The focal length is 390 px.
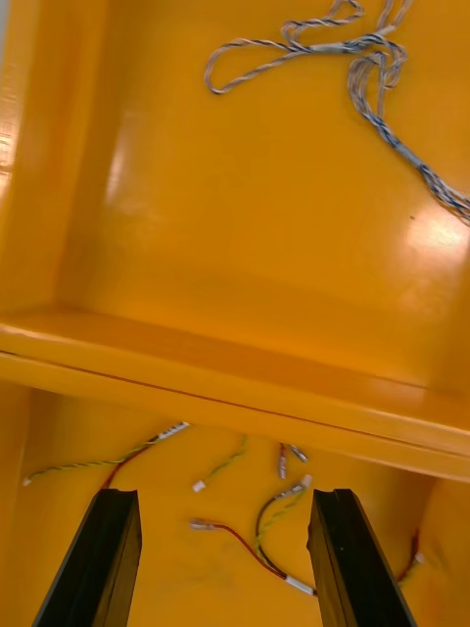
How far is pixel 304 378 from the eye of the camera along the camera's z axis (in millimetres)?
233

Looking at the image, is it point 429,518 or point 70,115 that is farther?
point 429,518

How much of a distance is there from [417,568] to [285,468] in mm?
127

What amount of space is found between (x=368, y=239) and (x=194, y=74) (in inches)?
6.22

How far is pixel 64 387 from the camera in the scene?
20.8cm

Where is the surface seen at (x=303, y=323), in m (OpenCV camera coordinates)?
(0.053, 0.007, 0.269)

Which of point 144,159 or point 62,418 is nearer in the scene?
point 144,159

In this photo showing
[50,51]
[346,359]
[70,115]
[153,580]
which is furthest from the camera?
[153,580]

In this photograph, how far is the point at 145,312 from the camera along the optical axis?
26.9 centimetres

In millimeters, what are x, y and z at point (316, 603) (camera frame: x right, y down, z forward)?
(69, 223, 292)

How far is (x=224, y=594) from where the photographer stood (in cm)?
29.2

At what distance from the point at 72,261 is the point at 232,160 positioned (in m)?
0.128

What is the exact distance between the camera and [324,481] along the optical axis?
0.281 metres

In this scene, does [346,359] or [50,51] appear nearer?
[50,51]

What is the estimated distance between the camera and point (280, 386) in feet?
0.690

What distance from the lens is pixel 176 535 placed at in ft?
0.942

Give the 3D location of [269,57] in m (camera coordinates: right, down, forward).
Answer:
(0.028, -0.166, 0.247)

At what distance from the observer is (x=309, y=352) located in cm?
27.1

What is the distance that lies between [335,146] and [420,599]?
1.064ft

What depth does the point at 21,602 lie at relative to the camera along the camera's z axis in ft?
0.969

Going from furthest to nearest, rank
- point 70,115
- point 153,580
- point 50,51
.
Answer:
point 153,580 → point 70,115 → point 50,51

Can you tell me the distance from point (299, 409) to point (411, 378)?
111 mm

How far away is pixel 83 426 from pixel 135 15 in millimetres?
280
